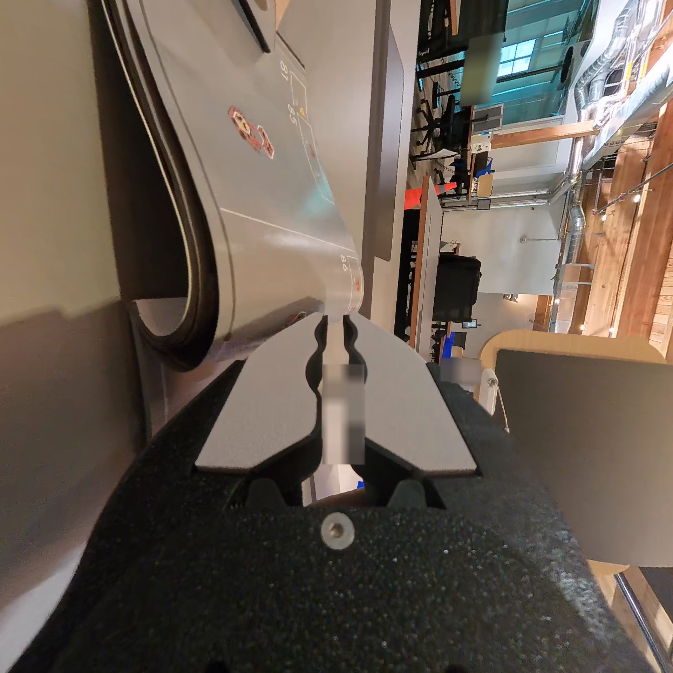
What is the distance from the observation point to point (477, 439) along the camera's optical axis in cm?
7.1

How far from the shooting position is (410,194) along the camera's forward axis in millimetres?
2975

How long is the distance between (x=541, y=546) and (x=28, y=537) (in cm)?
14.0

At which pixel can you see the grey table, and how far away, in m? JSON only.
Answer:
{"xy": [54, 182], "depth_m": 0.084}

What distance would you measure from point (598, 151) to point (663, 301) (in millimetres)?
2617

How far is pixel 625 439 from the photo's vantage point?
39.1cm

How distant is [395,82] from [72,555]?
1.684 ft

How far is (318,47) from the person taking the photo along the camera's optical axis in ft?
0.655

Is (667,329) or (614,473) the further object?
(667,329)

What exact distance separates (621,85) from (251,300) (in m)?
7.485

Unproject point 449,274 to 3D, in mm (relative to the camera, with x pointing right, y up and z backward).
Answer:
(1012, 554, -2527)

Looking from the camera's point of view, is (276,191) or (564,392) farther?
(564,392)

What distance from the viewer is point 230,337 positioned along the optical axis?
0.103m

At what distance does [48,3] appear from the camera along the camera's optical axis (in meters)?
0.079

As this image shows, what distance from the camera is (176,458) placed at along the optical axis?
6.5 cm

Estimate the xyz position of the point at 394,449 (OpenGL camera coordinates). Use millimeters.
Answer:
(14, -27, -68)

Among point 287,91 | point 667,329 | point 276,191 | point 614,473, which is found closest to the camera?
point 276,191

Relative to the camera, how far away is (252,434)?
0.071 m
